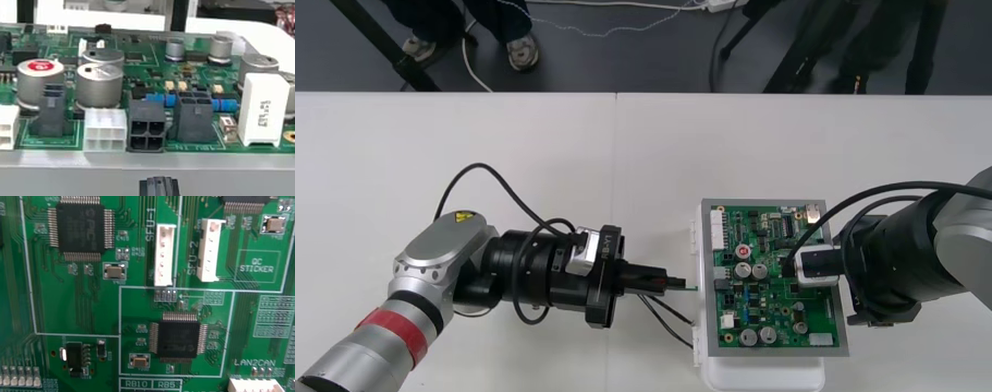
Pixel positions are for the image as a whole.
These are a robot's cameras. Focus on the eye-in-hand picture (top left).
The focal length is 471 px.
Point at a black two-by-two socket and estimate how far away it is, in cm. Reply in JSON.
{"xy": [147, 121], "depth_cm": 15.9}
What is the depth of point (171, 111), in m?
0.20
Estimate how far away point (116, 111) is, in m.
0.17
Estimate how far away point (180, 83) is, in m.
0.22
